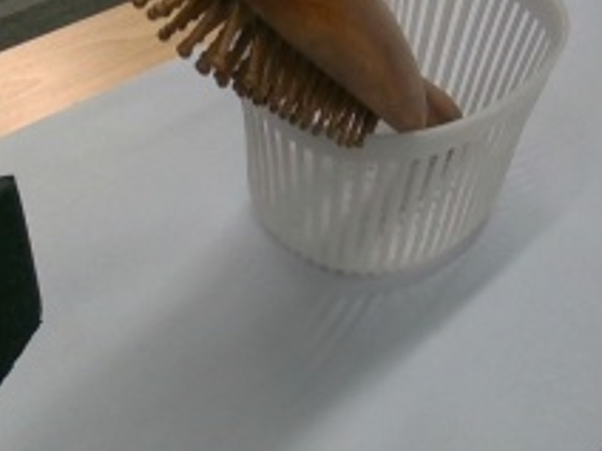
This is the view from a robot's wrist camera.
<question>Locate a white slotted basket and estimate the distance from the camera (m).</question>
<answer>[407, 188], 0.227 m</answer>
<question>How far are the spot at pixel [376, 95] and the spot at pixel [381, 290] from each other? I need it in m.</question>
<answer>0.125</answer>
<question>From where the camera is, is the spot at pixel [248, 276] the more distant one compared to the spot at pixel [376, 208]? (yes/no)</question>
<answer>Yes.</answer>
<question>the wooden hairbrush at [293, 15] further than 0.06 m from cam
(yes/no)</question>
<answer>Yes.</answer>
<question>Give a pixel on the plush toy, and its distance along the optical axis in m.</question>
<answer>Plush toy not visible.</answer>
